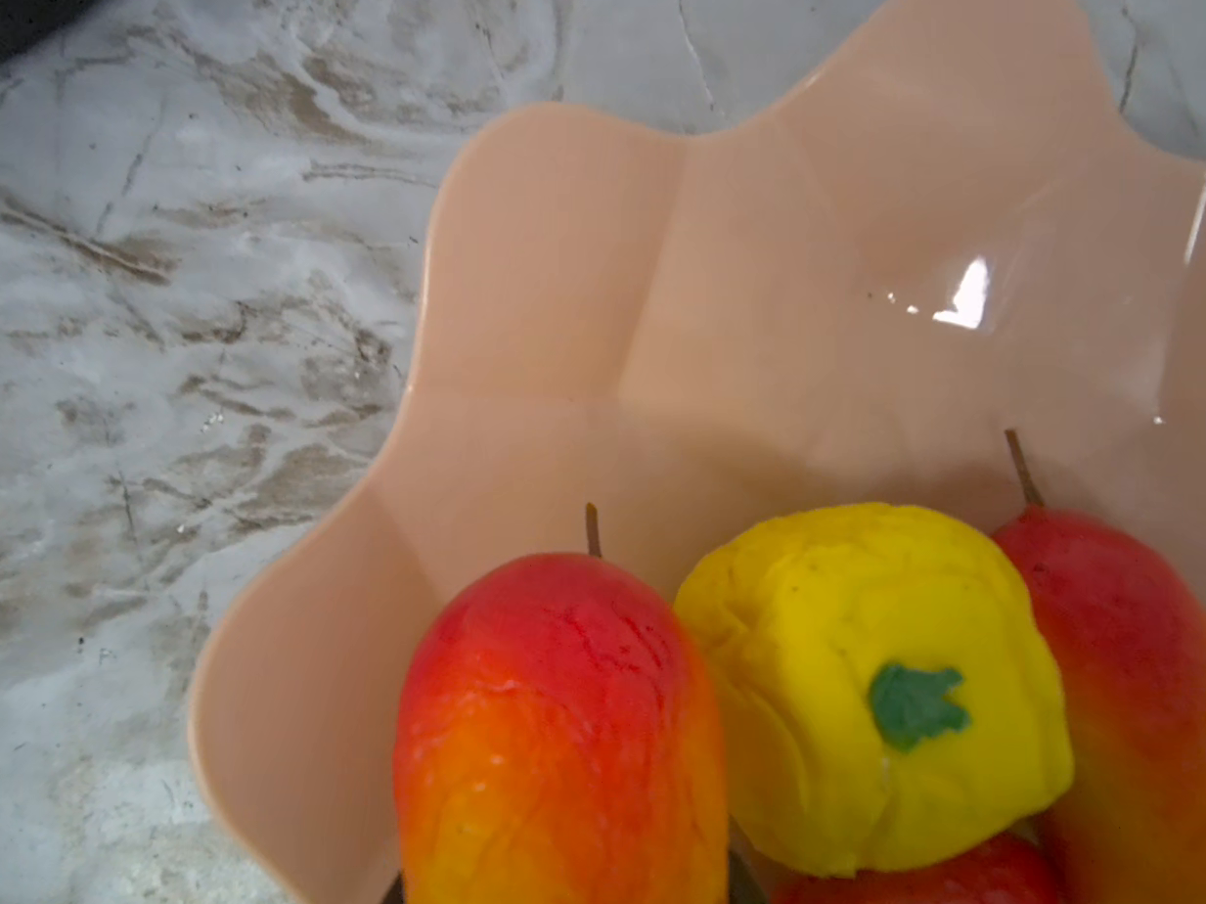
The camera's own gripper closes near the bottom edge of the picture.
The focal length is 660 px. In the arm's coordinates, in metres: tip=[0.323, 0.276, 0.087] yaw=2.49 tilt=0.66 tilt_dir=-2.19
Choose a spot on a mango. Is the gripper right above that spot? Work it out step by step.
Mango: at (558, 757)
Going straight down, the gripper lands at: (566, 883)
Error right in the picture: about 0.000 m
Error up in the picture: about 0.020 m
Picture right, in the arm's axes = (cos(yaw), sin(yaw)) = (cos(2.49), sin(2.49)) = (-0.795, 0.606)
Picture up, in the arm's axes = (-sin(yaw), cos(yaw)) = (-0.606, -0.795)
Move = error right * picture right + error up * picture up = 0.000 * (-0.795, 0.606) + 0.020 * (-0.606, -0.795) = (-0.012, -0.016) m
Target = tip + move = (0.323, 0.276) + (-0.012, -0.016) = (0.311, 0.260) m
Distance to move = sqrt((-0.012)^2 + (-0.016)^2) = 0.02000 m
Lined up (within 0.02 m)? 0.02000 >= 0.02, so no
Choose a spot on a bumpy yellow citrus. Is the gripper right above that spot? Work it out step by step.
Bumpy yellow citrus: at (857, 615)
Going straight down, the gripper lands at: (566, 883)
Error right in the picture: about 0.047 m
Error up in the picture: about 0.036 m
Picture right, in the arm's axes = (cos(yaw), sin(yaw)) = (cos(2.49), sin(2.49)) = (-0.795, 0.606)
Picture up, in the arm's axes = (-sin(yaw), cos(yaw)) = (-0.606, -0.795)
Move = error right * picture right + error up * picture up = 0.047 * (-0.795, 0.606) + 0.036 * (-0.606, -0.795) = (-0.059, 0.000) m
Target = tip + move = (0.323, 0.276) + (-0.059, 0.000) = (0.264, 0.276) m
Distance to move = sqrt((-0.059)^2 + 0.000^2) = 0.059 m
Lined up (within 0.02 m)? 0.059 >= 0.02, so no
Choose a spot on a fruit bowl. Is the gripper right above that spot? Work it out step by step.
Fruit bowl: at (753, 322)
Going straight down, the gripper lands at: (566, 883)
Error right in the picture: about 0.041 m
Error up in the picture: about 0.098 m
Picture right, in the arm's axes = (cos(yaw), sin(yaw)) = (cos(2.49), sin(2.49)) = (-0.795, 0.606)
Picture up, in the arm's axes = (-sin(yaw), cos(yaw)) = (-0.606, -0.795)
Move = error right * picture right + error up * picture up = 0.041 * (-0.795, 0.606) + 0.098 * (-0.606, -0.795) = (-0.092, -0.053) m
Target = tip + move = (0.323, 0.276) + (-0.092, -0.053) = (0.231, 0.223) m
Distance to move = sqrt((-0.092)^2 + (-0.053)^2) = 0.106 m
Lined up (within 0.02 m)? 0.106 >= 0.02, so no
